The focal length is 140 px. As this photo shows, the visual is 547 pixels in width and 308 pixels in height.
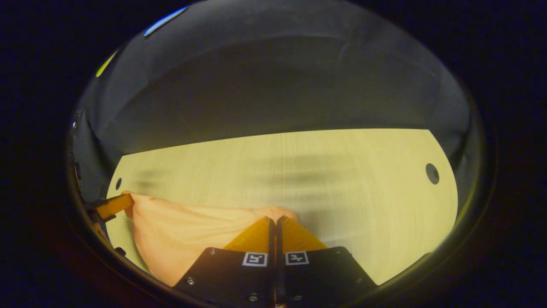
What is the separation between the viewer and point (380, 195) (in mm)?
134

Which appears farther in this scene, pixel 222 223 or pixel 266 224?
pixel 222 223

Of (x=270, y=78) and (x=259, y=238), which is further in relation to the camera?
(x=270, y=78)

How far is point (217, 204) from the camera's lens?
0.164 meters

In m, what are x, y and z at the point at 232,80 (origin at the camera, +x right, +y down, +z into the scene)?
(-0.061, -0.130, 0.166)

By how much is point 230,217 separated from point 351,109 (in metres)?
0.265

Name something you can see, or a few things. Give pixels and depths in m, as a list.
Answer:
- shirt [188, 235]: 0.131 m

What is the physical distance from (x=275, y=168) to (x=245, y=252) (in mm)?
139

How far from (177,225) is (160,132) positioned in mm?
248

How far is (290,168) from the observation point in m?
0.190

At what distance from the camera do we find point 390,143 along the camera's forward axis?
188mm

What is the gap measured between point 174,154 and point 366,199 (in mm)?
367

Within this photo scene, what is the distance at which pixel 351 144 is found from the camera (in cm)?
20.3

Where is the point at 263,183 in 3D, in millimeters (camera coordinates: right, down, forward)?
(-14, 40, 179)

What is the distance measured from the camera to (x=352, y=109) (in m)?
0.199

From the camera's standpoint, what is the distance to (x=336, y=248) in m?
0.063

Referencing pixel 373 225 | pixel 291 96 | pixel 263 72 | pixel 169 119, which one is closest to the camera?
pixel 373 225

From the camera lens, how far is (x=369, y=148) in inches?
7.50
